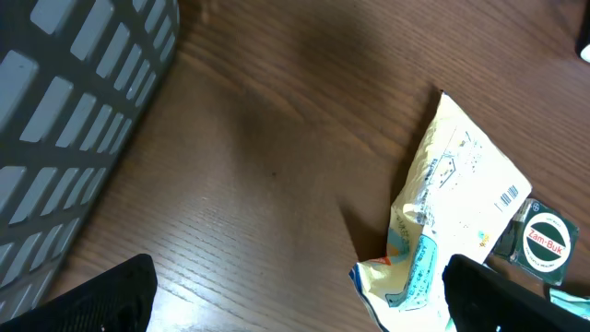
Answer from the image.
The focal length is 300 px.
The distance separating the small barcode @ (509, 195) from the fingertips is 25.4 cm.
